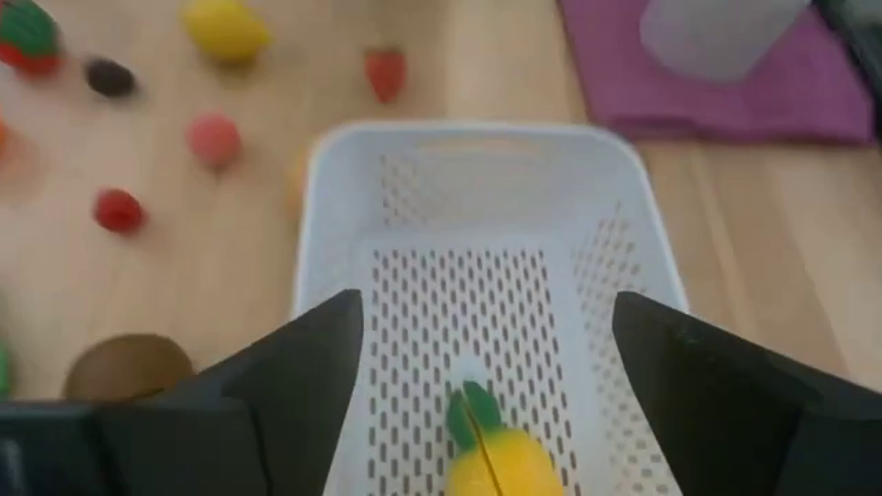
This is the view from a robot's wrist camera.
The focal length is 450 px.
What's the distance from the claw tips to the green leaf at (483, 408)?
[A] 20.8 cm
[B] 3.7 cm
[C] 6.6 cm
[D] 11.8 cm
Answer: D
